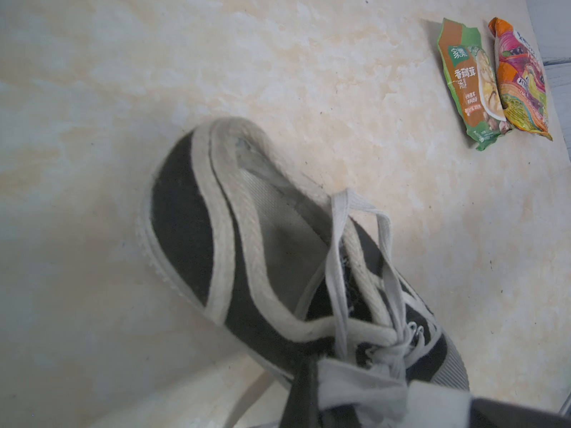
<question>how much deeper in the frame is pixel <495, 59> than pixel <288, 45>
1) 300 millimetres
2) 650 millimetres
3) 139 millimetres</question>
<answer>3</answer>
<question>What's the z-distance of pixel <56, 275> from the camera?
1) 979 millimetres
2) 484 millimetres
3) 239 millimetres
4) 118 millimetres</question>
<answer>4</answer>
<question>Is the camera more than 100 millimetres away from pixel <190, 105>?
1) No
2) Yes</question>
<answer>2</answer>
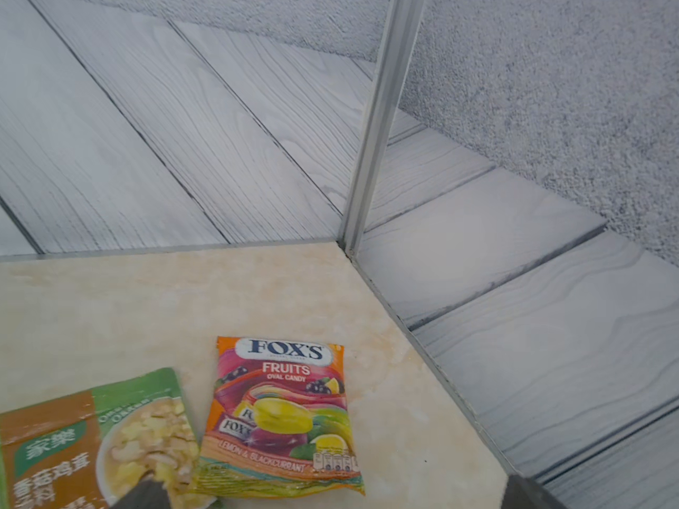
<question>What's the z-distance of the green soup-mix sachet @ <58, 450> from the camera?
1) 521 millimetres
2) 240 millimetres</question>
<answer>2</answer>
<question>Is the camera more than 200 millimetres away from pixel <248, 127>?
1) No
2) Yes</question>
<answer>2</answer>
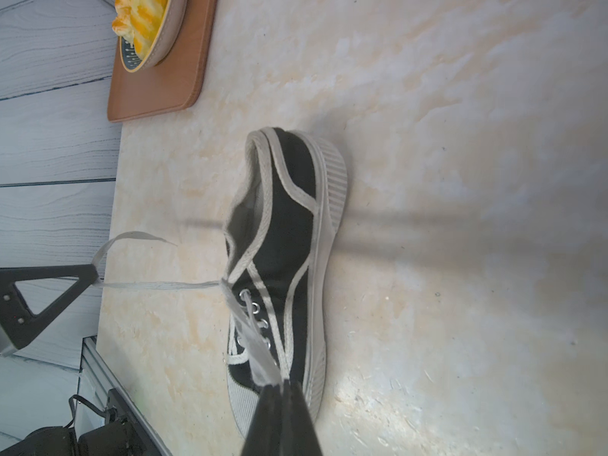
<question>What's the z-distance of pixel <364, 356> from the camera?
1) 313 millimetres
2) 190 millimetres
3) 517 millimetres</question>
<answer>2</answer>
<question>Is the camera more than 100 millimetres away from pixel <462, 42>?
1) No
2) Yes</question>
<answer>2</answer>
